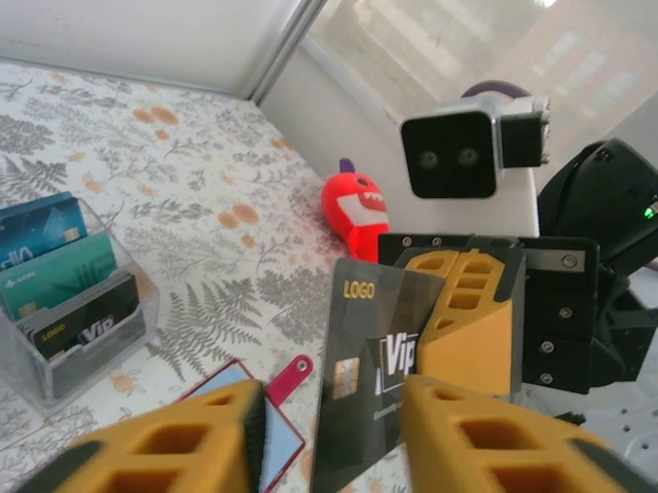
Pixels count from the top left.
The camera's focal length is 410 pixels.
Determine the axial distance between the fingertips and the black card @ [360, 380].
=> The black card @ [360, 380]: 6 mm.
